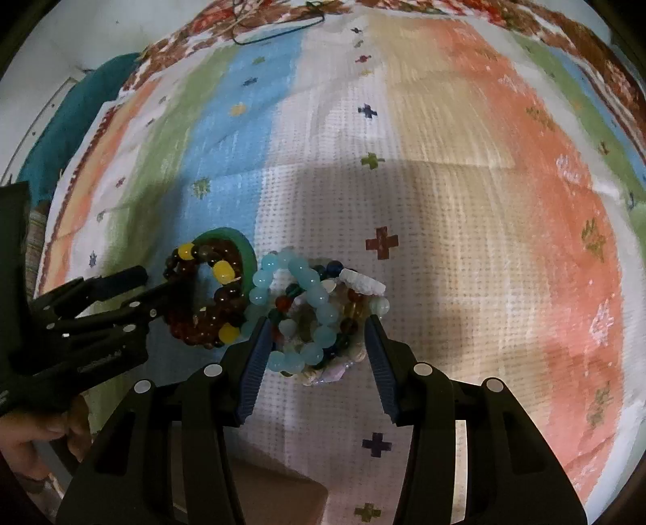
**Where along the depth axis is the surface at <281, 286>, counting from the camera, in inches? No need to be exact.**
6 inches

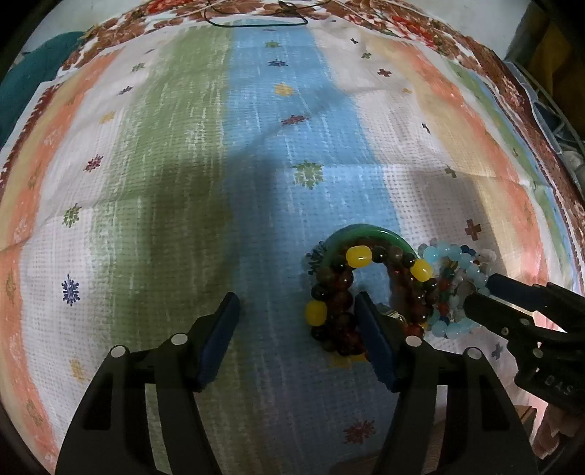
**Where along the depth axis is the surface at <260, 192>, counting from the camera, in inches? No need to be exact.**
6 inches

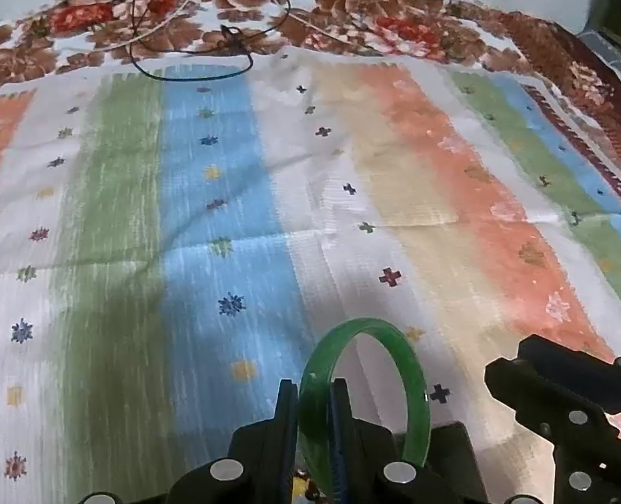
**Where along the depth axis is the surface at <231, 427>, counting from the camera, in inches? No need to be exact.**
10 inches

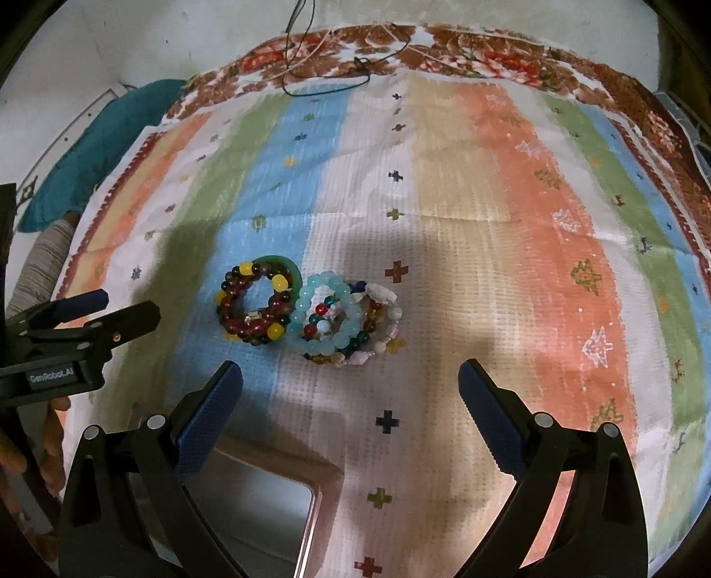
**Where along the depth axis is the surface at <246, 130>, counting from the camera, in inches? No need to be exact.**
15 inches

